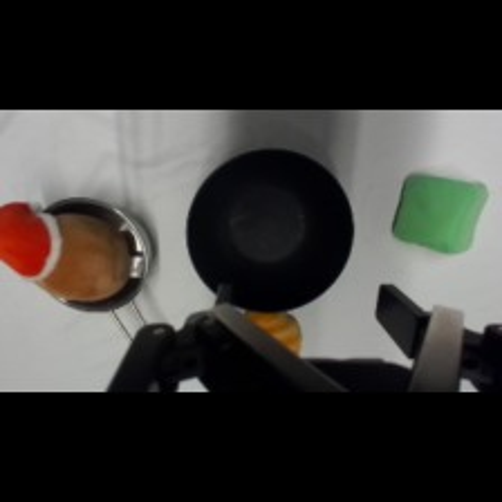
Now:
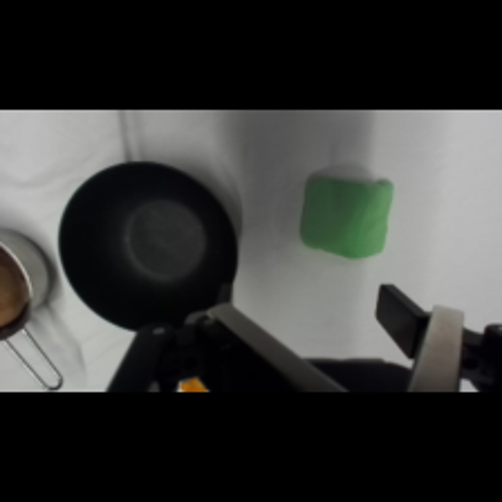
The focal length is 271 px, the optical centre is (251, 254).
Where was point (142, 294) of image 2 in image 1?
[241, 276]
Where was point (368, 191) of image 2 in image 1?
[473, 192]
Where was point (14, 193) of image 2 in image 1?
[129, 172]
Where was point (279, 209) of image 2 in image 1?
[375, 204]
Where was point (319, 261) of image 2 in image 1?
[404, 255]
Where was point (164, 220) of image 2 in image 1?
[268, 207]
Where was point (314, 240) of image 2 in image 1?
[410, 235]
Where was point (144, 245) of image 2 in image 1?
[245, 229]
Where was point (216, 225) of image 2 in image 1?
[320, 214]
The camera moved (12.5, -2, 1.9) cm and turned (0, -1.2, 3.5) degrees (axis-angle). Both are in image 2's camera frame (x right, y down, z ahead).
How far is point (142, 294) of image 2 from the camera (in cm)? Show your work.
Match in image 1: (241, 276)
Lens distortion: small
Without the rotation = (241, 276) rotated by (0, 1.2, -3.5) degrees = (248, 276)
Disparity in x = 248 - 142 = 106 px
Pixels from centre = 248 - 251 = -3 px
Depth = (focal length × move right - pixels from centre × move ahead) / disparity = (271 × 12.5 - (-3) × 1.9) / 106 = (3387.5 - (-5.7)) / 106 = 3393.2 / 106 = 32.0 cm
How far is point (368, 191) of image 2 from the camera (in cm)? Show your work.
Match in image 1: (473, 192)
Lens distortion: small
Without the rotation = (473, 192) rotated by (0, 1.2, -3.5) degrees = (478, 177)
Disparity in x = 478 - 368 = 110 px
Pixels from centre = 478 - 251 = 227 px
Depth = (focal length × move right - pixels from centre × move ahead) / disparity = (271 × 12.5 - 227 × 1.9) / 110 = (3387.5 - 431.3) / 110 = 2956.2 / 110 = 26.9 cm
